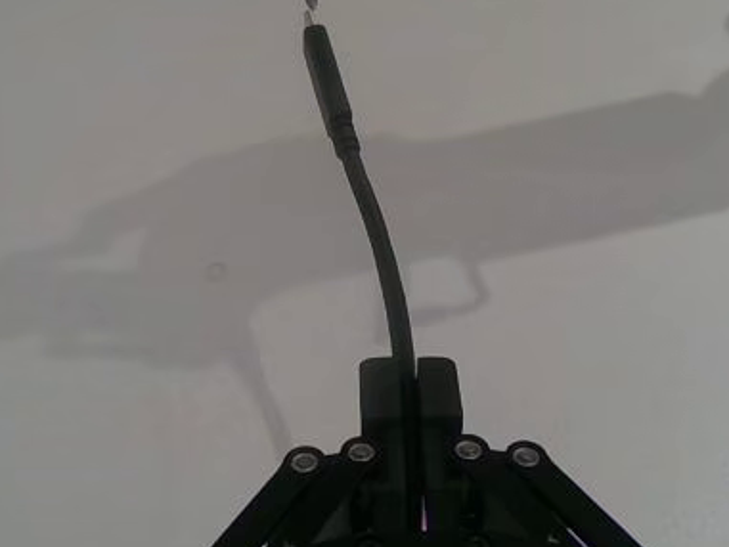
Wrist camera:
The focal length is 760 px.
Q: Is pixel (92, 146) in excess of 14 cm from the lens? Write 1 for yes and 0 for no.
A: 1
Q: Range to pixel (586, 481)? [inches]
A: It's roughly 8.4 in from the lens.
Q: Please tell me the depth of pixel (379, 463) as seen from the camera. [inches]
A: Looks like 6.0 in.
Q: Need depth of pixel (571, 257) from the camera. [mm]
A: 262 mm.
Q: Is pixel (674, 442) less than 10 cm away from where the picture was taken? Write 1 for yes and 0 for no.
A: 0
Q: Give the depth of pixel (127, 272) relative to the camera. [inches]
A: Looks like 11.6 in.
